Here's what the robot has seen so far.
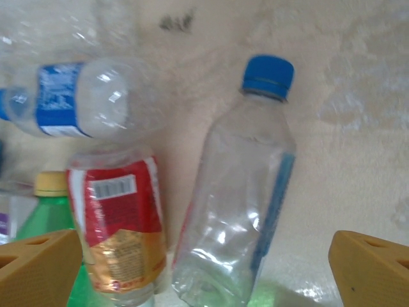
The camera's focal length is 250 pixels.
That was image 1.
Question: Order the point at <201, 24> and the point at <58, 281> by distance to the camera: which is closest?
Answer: the point at <58, 281>

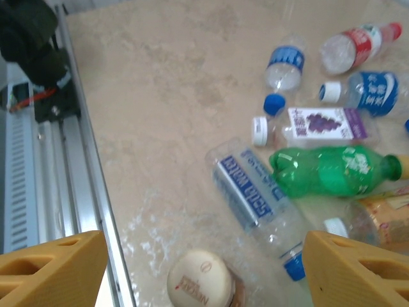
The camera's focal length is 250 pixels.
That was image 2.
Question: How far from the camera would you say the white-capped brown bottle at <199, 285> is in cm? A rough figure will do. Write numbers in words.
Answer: twelve centimetres

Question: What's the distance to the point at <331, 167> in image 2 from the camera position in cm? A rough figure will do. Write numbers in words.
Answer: twenty-eight centimetres

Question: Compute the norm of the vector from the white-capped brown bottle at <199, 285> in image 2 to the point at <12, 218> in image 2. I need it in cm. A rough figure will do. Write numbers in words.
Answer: thirty-two centimetres

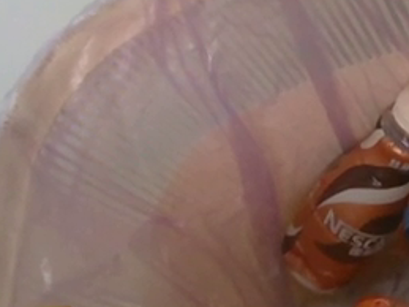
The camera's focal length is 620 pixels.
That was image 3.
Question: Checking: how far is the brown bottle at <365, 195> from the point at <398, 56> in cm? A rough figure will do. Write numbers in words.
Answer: nine centimetres

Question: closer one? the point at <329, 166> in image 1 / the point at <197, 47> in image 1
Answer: the point at <329, 166> in image 1

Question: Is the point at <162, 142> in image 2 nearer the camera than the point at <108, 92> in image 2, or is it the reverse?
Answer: the point at <162, 142> in image 2

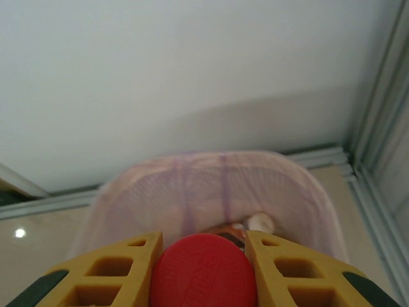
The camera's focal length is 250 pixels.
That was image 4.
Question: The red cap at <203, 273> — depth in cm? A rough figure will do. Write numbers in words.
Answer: seven centimetres

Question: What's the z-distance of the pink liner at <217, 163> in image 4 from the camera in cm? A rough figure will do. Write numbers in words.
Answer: twenty-eight centimetres

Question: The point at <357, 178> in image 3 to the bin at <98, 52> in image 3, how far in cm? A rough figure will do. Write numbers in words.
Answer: sixteen centimetres

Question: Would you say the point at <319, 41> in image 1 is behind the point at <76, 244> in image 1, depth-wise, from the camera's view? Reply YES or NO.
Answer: YES

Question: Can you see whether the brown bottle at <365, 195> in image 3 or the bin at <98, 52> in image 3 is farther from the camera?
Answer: the brown bottle

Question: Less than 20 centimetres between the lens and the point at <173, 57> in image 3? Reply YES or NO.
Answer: NO

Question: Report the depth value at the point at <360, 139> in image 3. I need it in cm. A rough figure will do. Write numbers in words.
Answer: thirty-seven centimetres

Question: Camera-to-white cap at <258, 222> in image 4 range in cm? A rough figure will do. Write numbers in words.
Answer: thirty-four centimetres

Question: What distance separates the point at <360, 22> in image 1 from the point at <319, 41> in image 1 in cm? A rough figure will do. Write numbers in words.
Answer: three centimetres

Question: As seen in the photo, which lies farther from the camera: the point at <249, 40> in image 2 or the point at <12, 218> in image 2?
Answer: the point at <249, 40> in image 2

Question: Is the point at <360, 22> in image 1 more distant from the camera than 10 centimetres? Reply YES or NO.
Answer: YES

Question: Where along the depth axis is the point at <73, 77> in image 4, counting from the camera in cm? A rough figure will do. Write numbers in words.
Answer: forty-seven centimetres

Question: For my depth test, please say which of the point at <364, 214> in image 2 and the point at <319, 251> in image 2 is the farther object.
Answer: the point at <364, 214> in image 2

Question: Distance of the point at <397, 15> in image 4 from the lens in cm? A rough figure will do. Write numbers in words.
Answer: thirty-four centimetres

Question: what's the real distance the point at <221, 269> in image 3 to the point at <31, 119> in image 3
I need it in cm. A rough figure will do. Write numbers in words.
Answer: sixteen centimetres

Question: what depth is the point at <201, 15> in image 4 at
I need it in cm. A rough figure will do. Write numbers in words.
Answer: thirty-eight centimetres

